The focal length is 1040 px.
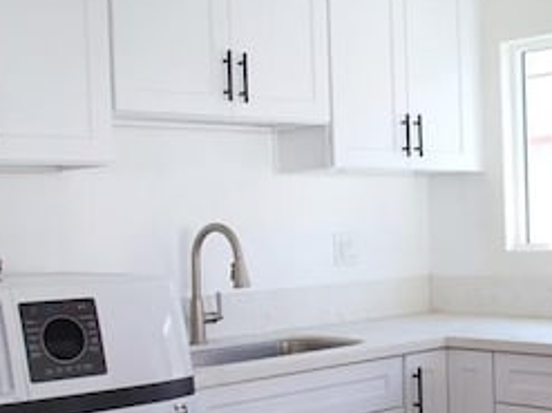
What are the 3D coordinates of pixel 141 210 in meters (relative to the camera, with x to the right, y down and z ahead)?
(-0.41, 0.02, 3.28)

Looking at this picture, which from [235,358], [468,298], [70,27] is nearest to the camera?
[70,27]

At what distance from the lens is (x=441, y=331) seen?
11.1 ft

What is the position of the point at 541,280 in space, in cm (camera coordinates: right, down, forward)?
(98, 27, 372)

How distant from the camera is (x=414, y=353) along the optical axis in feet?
10.5

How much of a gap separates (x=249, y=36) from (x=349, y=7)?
0.46 meters

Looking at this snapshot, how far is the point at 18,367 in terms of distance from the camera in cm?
221

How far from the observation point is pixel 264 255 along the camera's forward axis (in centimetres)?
359

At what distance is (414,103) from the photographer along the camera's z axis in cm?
370

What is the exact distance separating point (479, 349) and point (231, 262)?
2.88 ft

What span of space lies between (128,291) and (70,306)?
0.46 ft

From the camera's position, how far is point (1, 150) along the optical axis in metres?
2.73

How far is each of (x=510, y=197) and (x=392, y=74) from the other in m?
0.70

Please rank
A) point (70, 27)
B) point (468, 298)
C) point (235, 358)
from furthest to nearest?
point (468, 298) → point (235, 358) → point (70, 27)

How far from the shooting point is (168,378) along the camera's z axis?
7.94 feet

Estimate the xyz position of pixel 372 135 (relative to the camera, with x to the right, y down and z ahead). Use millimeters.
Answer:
(329, -243, 3547)

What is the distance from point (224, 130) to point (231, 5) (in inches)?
18.3

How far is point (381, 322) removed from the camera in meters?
3.76

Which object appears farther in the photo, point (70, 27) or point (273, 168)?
point (273, 168)

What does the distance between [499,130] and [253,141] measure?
98 cm

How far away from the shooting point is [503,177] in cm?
390

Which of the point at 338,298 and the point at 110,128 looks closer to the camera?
the point at 110,128

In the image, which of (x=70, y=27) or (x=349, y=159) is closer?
(x=70, y=27)
